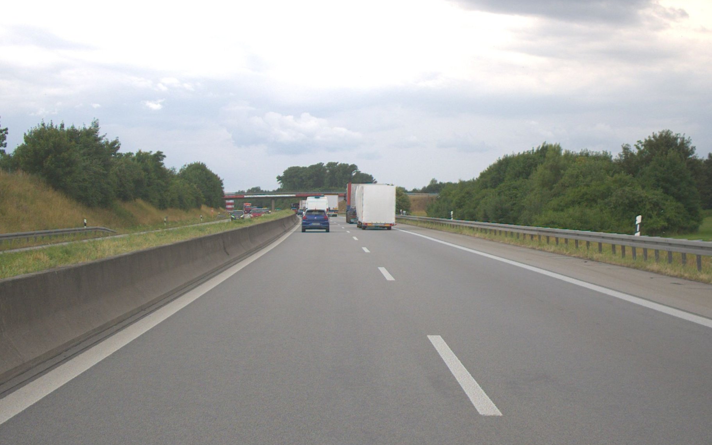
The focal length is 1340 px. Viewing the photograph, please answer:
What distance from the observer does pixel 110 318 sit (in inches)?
641

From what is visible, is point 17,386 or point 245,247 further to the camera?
point 245,247

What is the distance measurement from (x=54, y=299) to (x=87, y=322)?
1.32 metres

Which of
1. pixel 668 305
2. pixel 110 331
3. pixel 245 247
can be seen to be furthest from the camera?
pixel 245 247

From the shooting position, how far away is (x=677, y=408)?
10.2 metres

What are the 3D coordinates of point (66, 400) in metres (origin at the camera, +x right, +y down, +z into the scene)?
(-2.27, 1.39, 10.49)

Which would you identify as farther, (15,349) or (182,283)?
(182,283)

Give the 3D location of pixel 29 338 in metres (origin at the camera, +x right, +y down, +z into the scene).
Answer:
(-3.09, 1.10, 12.69)

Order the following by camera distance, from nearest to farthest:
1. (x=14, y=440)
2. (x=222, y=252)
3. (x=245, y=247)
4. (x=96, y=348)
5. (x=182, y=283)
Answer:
1. (x=14, y=440)
2. (x=96, y=348)
3. (x=182, y=283)
4. (x=222, y=252)
5. (x=245, y=247)

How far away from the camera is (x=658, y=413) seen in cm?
995

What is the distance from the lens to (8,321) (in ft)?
39.7

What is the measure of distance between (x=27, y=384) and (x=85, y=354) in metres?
2.31

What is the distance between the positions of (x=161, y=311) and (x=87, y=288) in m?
3.50

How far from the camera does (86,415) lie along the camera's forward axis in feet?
32.2

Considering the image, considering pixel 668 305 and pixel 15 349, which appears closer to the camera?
pixel 15 349

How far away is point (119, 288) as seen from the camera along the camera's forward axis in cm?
1775

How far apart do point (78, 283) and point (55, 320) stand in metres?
1.37

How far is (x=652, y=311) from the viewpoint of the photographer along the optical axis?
63.8ft

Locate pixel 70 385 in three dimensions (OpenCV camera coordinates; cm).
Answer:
(-242, 138, 1136)

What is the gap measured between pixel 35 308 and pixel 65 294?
135cm

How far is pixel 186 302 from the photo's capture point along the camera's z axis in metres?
21.0

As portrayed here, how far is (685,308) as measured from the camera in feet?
65.8

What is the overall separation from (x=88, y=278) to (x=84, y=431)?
6966 mm
